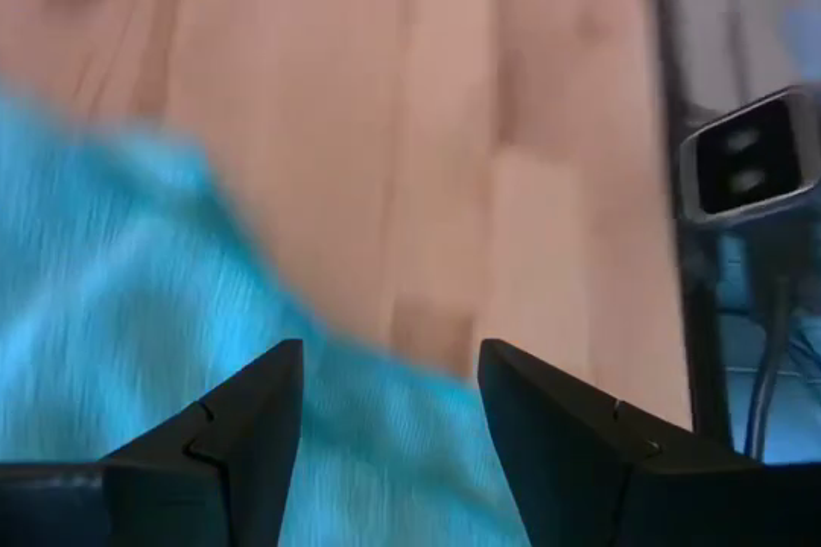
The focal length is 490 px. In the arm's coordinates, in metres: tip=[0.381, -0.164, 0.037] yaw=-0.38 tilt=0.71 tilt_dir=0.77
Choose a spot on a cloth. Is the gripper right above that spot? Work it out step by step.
Cloth: pixel (49, 304)
Where the gripper would land: (340, 380)
Gap right in the image ≈ -0.082 m
Gap up in the image ≈ 0.018 m
Image right, in the arm's axes = (cos(yaw), sin(yaw)) = (cos(-0.38), sin(-0.38)) = (0.929, -0.371)
Image up, in the arm's axes = (-sin(yaw), cos(yaw)) = (0.371, 0.929)
Move = gap right · image right + gap up · image up = -0.082 · (0.929, -0.371) + 0.018 · (0.371, 0.929) = (-0.070, 0.047) m
New position = tip + move = (0.381, -0.164) + (-0.070, 0.047) = (0.311, -0.117) m
Length of the move = √((-0.070)² + 0.047²) = 0.084 m
Lined up (within 0.02 m)? 0.084 ≥ 0.02, so no
